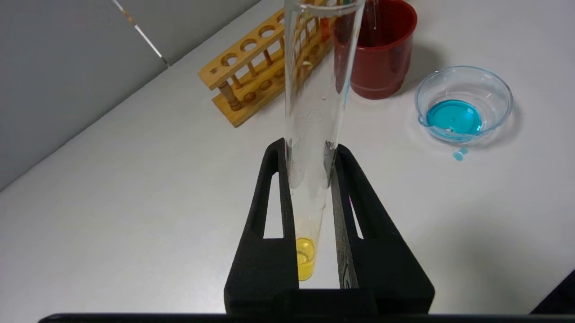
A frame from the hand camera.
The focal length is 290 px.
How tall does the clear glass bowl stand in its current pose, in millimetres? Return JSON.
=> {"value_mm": 26}
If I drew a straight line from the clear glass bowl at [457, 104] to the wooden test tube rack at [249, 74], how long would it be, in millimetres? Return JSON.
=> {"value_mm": 283}
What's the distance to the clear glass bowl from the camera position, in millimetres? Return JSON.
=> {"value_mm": 337}
